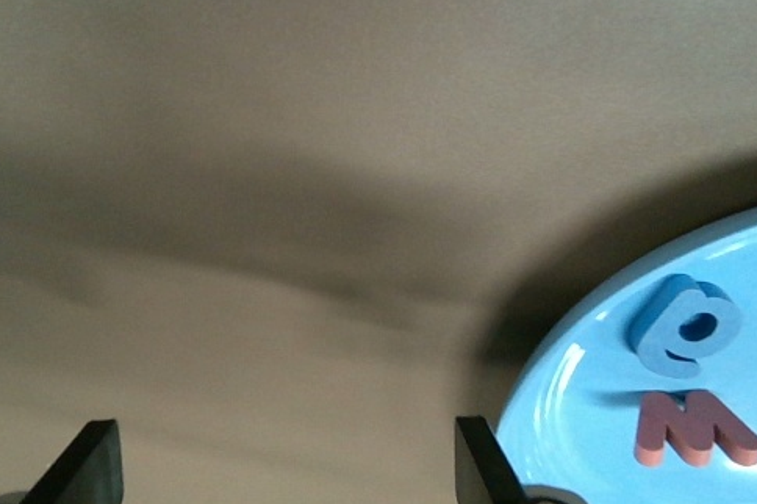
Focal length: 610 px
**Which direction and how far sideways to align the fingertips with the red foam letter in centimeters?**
right 13.1

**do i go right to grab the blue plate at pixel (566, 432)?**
Yes

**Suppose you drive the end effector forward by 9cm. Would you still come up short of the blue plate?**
No

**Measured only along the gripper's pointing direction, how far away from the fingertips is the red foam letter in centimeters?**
2.4

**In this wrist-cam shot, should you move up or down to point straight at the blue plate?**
down

